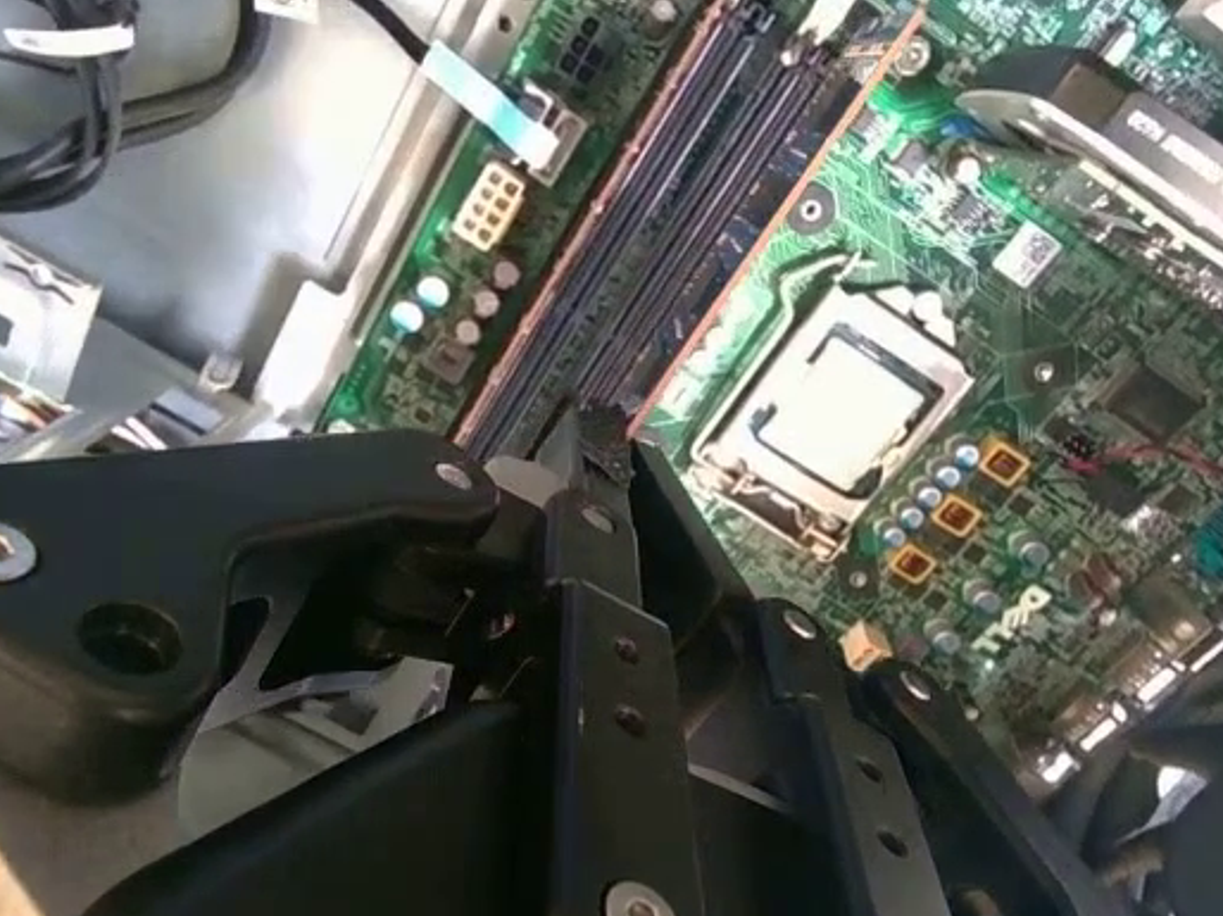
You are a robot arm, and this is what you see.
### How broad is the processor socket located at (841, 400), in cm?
Approx. 6.6 cm

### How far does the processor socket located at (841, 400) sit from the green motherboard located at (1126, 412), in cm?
Approx. 7.5 cm

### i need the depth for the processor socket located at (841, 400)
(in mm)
Approx. 248 mm

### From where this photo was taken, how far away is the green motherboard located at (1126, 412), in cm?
Approx. 24.5 cm

